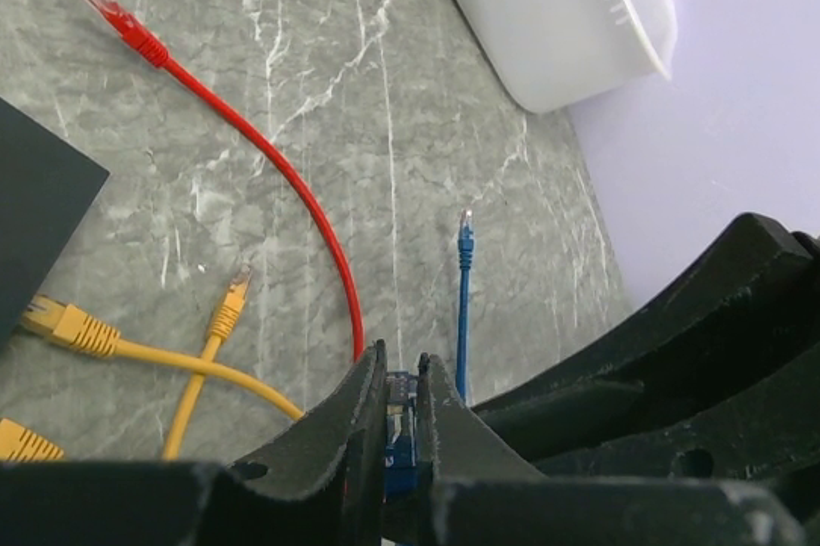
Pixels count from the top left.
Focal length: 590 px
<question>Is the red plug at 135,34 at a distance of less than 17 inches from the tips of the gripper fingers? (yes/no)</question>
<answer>Yes.</answer>
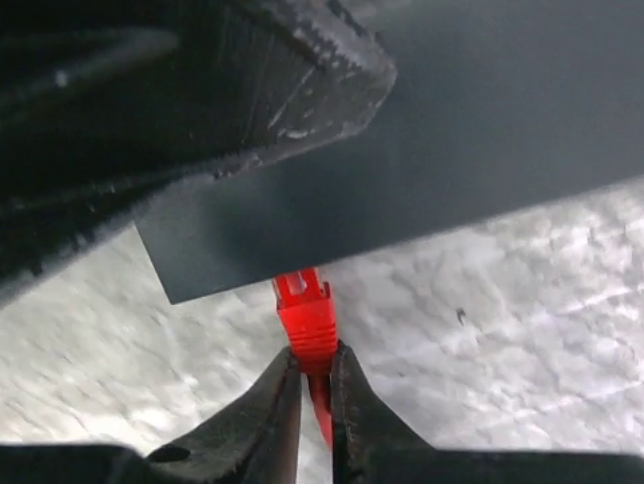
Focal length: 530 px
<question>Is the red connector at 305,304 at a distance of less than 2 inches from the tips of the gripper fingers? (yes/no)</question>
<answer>Yes.</answer>
